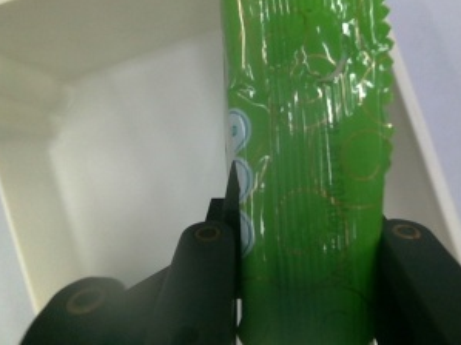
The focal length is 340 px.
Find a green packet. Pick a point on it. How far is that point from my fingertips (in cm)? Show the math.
Where the fingertips would meet: at (285, 179), depth ~ 11.2 cm
Green packet: at (310, 79), depth ~ 7.1 cm
Forward = object depth - fingertip depth = 7.1 - 11.2 = -4.1 cm
Right of the fingertips ~ 0.2 cm
Down from the fingertips ~ -2.4 cm
Distance = sqrt(forward**2 + right**2 + down**2) = sqrt((-4.1)**2 + 0.2**2 + (-2.4)**2) = 4.8 cm
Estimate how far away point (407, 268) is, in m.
0.062
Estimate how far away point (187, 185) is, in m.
0.206
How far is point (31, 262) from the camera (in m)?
0.188
